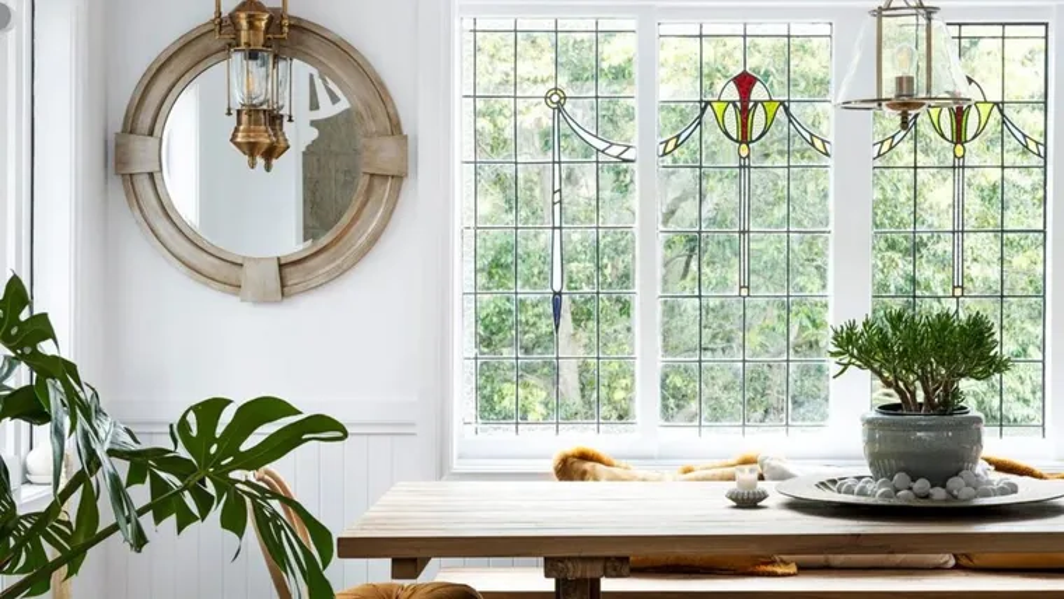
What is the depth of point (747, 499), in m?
3.129
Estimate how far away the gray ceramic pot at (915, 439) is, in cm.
302.7
